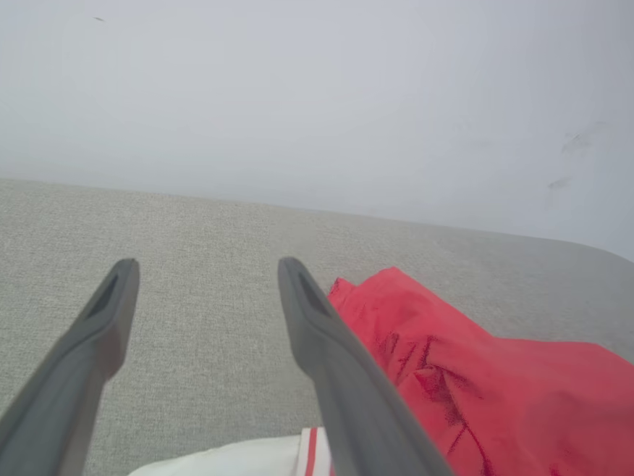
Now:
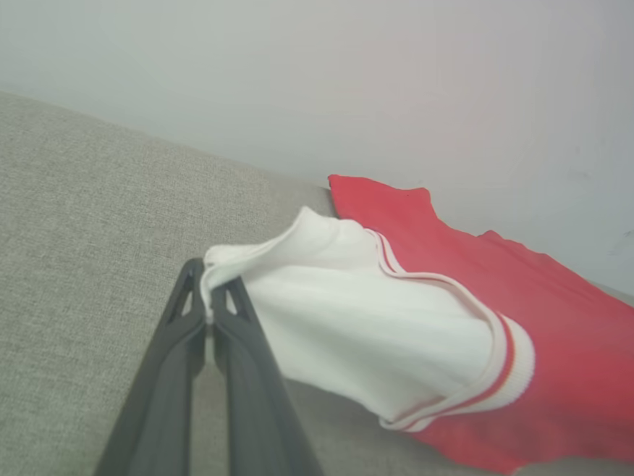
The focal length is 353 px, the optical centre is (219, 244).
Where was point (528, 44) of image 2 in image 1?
[384, 50]
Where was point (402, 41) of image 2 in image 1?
[278, 72]
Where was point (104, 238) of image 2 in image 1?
[30, 263]
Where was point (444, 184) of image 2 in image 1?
[360, 177]
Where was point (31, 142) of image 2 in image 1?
out of view
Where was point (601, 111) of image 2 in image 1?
[472, 86]
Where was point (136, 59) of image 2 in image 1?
[74, 129]
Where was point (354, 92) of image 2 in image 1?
[255, 118]
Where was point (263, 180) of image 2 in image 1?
[172, 203]
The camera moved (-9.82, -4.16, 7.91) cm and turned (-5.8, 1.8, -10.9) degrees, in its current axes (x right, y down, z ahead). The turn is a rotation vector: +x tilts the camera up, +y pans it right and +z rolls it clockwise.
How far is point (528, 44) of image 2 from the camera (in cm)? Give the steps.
Match in image 1: (384, 50)
Lens distortion: too large to triangulate
Estimated depth ≈ 41.0 cm
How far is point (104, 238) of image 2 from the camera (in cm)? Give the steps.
Match in image 1: (30, 263)
Lens distortion: small
Corrected for the turn = (30, 263) rotated by (5.8, -1.8, 10.9) degrees = (18, 189)
Parallax in x = 18 − 104 = -86 px
Pixels from centre = 18 − 219 = -201 px
Depth = (focal length × move right − pixels from centre × move ahead) ÷ parallax = (353 × (-9.82) − (-201) × 7.91) ÷ (-86) = (-3466.46 − (-1589.91)) ÷ (-86) = -1876.55 ÷ (-86) = 21.8 cm
